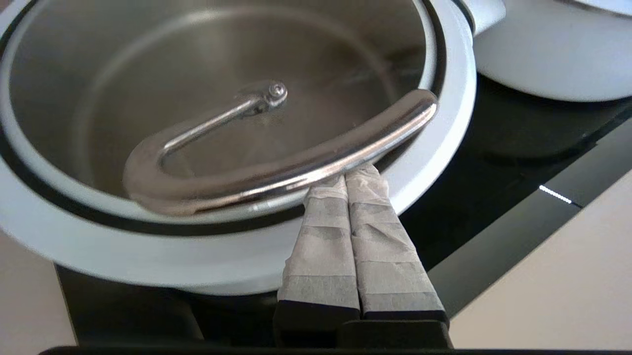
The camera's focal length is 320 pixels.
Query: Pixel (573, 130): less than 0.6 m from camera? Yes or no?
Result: yes
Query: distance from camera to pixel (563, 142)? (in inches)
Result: ~14.1 in
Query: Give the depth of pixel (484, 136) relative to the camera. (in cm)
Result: ~35.9 cm
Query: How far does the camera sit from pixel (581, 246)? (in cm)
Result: ~30.4 cm
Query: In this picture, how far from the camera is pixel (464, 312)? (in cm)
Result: ~27.3 cm
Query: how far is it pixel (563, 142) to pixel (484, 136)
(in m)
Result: ~0.088 m
